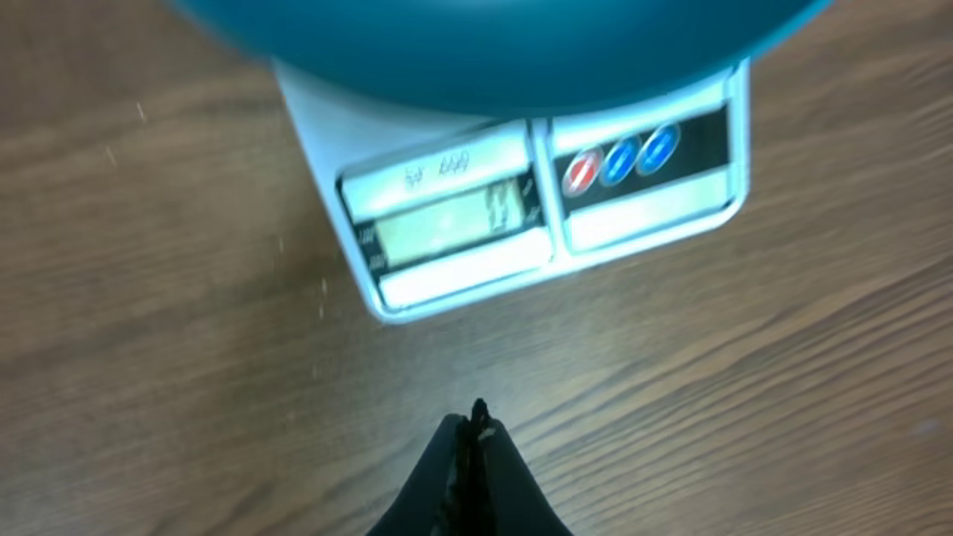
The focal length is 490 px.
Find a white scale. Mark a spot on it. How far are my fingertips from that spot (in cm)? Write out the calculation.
Where the fingertips would meet: at (473, 440), depth ≈ 9.5 cm
White scale: at (481, 206), depth ≈ 17.3 cm
Ahead = object depth − fingertip depth = 17.3 − 9.5 = 7.8 cm
Right of the fingertips ≈ 0.2 cm
Down from the fingertips ≈ -5.6 cm
Total distance = √(ahead² + right² + down²) = √(7.8² + 0.2² + (-5.6)²) = 9.6 cm
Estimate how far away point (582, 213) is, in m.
0.18
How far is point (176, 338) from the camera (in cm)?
19.3
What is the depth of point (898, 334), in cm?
23.3
